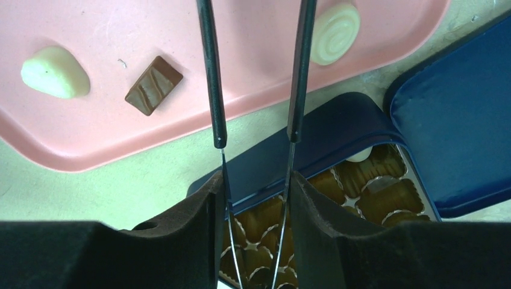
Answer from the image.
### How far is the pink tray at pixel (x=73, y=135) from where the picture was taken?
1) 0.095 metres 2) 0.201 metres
2

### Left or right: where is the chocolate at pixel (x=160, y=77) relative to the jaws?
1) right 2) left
2

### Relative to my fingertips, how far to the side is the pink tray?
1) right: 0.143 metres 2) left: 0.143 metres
2

